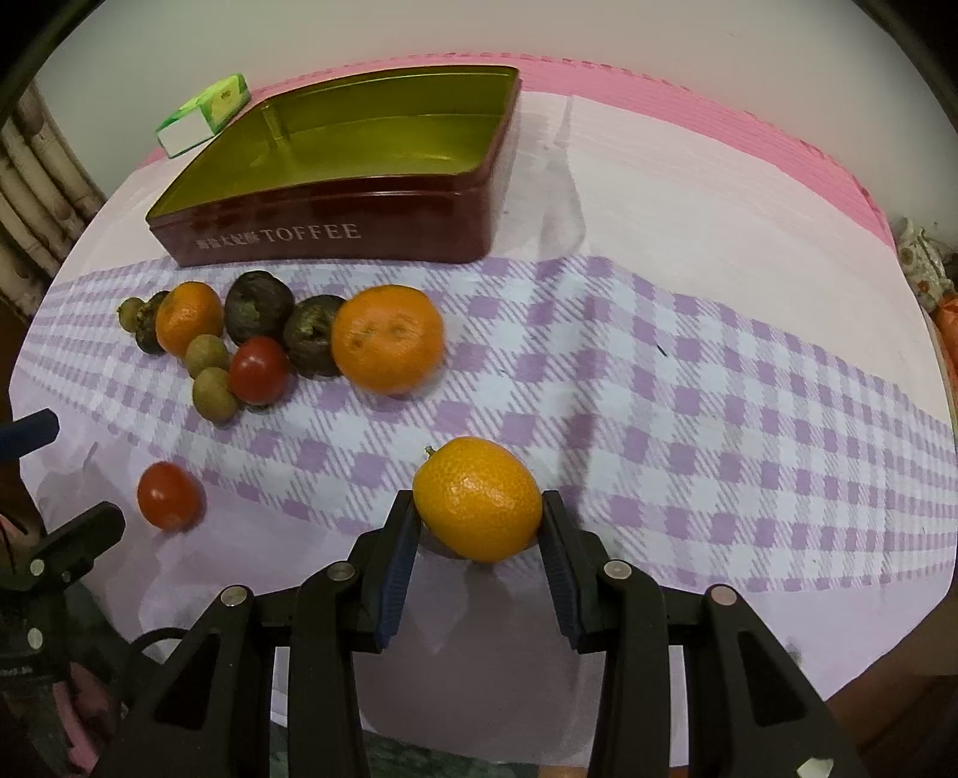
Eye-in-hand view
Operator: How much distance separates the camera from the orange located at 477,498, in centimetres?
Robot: 9.9 centimetres or so.
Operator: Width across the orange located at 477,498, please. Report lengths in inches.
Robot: Around 1.5 inches across.
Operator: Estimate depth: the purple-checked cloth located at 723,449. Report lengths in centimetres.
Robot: Close to 13.9 centimetres.
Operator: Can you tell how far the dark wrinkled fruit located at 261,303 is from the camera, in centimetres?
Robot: 14.0 centimetres, roughly.
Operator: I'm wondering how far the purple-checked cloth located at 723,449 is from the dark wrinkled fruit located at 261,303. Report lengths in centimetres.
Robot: Estimated: 21.6 centimetres.
